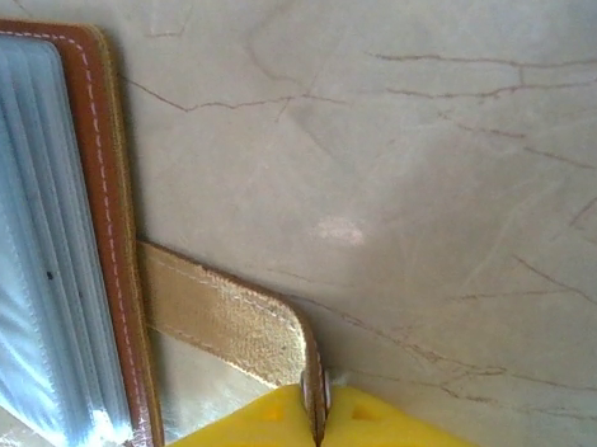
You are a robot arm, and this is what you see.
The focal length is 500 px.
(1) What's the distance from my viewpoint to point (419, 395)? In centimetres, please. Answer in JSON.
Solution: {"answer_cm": 8.2}
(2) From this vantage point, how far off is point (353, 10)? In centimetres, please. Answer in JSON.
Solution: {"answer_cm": 6.4}
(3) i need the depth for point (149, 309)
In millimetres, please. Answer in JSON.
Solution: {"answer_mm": 110}
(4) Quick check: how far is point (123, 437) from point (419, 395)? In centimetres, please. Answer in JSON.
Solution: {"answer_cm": 7.5}
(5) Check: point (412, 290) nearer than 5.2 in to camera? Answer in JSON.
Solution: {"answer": true}
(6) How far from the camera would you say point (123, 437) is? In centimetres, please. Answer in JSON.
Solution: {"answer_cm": 11.8}
